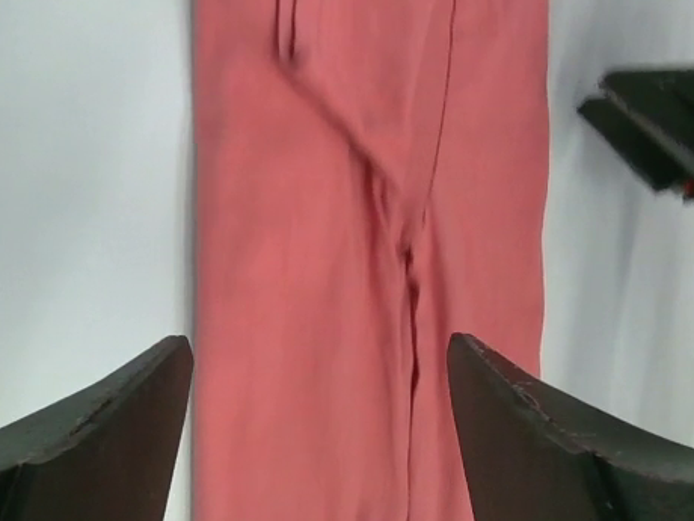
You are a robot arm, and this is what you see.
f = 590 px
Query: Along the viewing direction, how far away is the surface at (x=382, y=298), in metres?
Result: Maybe 0.298 metres.
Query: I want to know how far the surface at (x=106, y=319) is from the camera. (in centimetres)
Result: I'd estimate 22.7 centimetres.
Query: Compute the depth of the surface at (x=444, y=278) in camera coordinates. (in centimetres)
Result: Depth: 32.4 centimetres.
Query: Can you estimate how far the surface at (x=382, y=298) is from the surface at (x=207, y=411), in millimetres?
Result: About 102 millimetres, straight-line.
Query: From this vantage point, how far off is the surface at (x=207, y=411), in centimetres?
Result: Somewhere near 24.9 centimetres.
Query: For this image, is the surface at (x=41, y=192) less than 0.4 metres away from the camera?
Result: yes
